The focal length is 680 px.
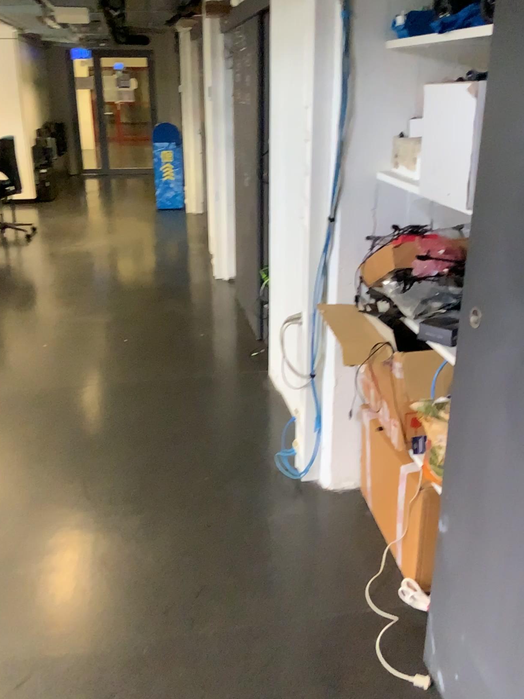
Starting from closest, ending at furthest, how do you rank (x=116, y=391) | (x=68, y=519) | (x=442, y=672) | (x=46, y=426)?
(x=442, y=672) < (x=68, y=519) < (x=46, y=426) < (x=116, y=391)

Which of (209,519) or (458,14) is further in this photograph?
(209,519)

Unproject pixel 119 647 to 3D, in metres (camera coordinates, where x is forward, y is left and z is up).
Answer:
(1.99, 0.41, -0.87)

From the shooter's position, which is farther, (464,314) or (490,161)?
(464,314)

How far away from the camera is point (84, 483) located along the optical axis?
9.19ft

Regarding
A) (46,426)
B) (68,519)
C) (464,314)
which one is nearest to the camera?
(464,314)

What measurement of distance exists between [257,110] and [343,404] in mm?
1967

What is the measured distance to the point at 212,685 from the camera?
187 centimetres

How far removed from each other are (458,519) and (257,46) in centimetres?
289

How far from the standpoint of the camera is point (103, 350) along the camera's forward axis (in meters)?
4.22

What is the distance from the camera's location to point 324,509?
2647 millimetres

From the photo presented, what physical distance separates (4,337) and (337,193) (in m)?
2.81

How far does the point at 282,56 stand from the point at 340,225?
0.61 meters

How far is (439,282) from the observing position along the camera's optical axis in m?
2.08

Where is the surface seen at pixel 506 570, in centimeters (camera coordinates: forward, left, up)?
(142, -51, -46)

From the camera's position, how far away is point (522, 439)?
1.32 m

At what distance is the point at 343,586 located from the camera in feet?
7.32

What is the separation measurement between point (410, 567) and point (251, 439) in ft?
3.81

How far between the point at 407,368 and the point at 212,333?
2.60m

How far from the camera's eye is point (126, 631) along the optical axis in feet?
6.73

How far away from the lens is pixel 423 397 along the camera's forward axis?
1.95 m

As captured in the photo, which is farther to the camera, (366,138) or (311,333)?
(311,333)

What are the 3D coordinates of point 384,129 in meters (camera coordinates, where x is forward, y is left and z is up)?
(2.26, -0.41, 0.73)
